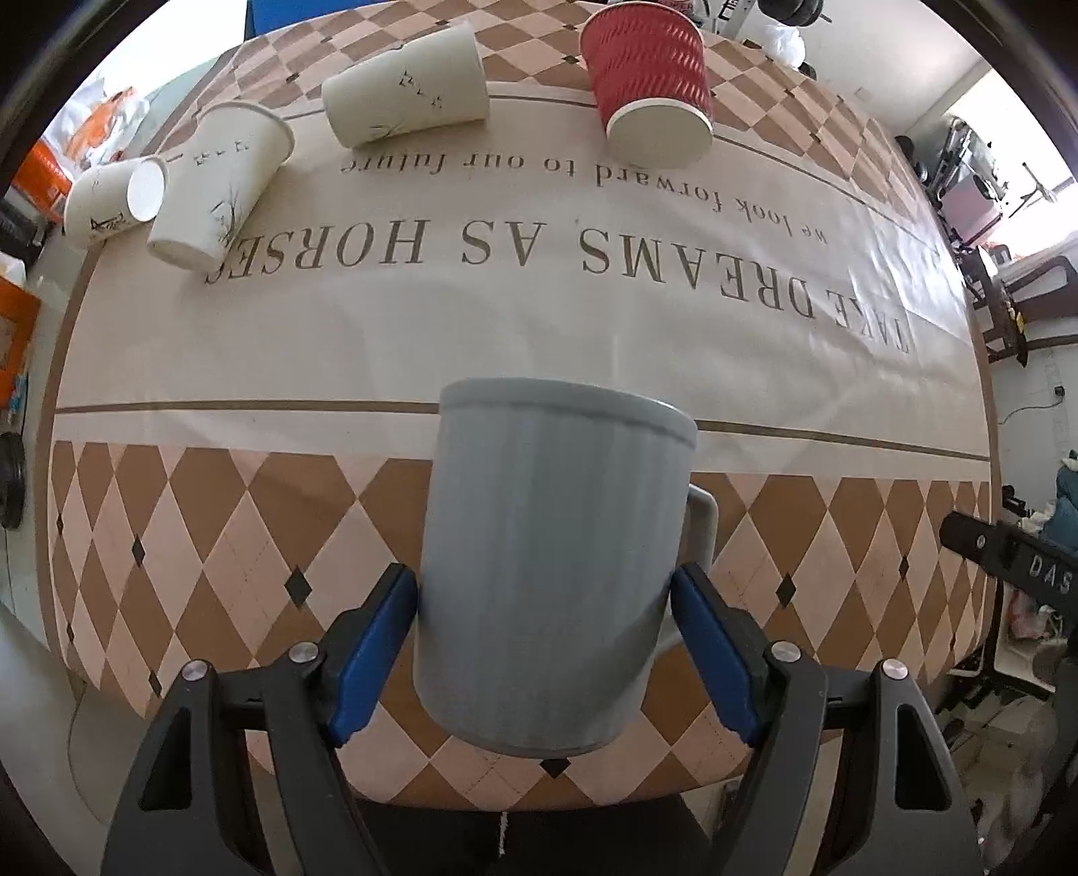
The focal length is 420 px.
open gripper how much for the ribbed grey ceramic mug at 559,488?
Maybe 67 mm.
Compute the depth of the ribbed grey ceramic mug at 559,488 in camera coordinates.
I'd say 95 mm.
